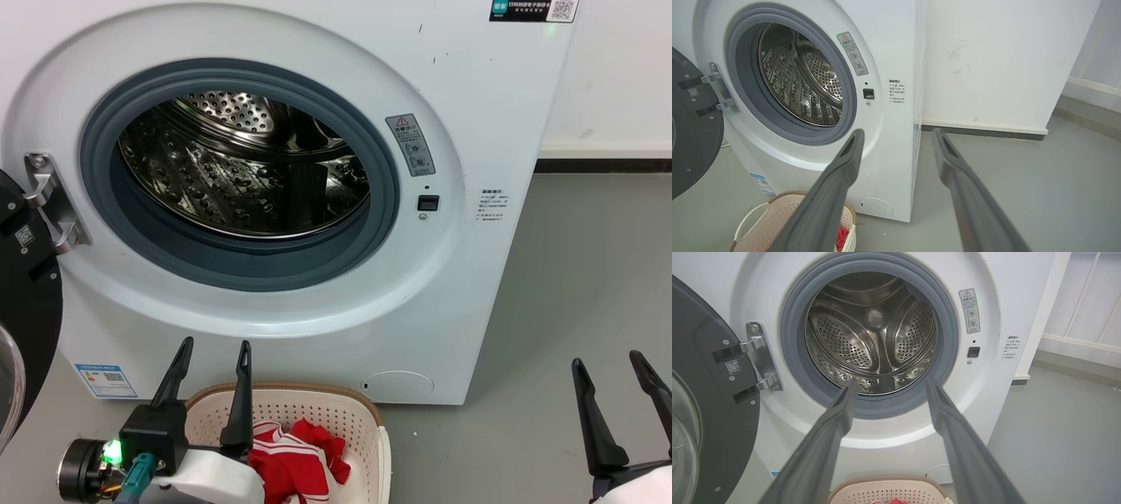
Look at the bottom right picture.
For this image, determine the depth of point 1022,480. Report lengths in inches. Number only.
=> 23
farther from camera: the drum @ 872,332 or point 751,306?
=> drum @ 872,332
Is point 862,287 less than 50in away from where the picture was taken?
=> yes
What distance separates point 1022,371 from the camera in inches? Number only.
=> 44
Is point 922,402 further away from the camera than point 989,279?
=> yes
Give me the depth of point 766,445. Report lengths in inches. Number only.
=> 16
